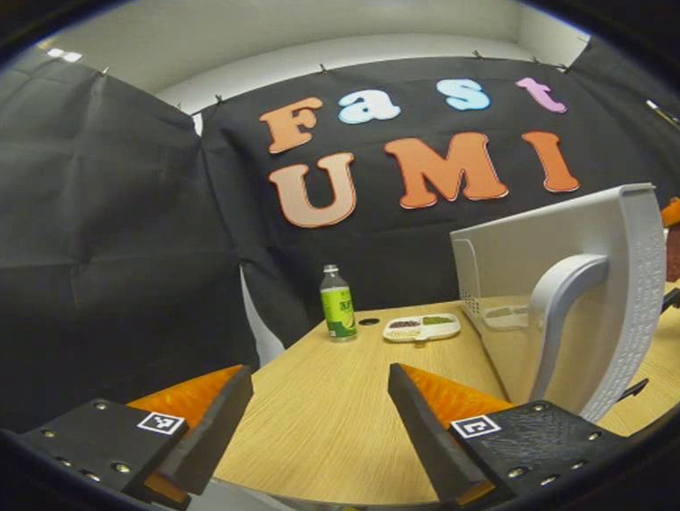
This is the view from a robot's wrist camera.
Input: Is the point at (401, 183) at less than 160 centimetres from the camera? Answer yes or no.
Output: Yes.
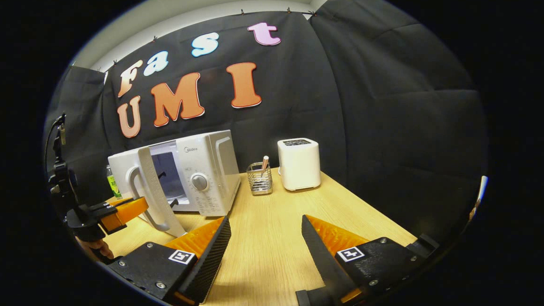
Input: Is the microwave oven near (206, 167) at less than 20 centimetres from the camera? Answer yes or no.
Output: No.
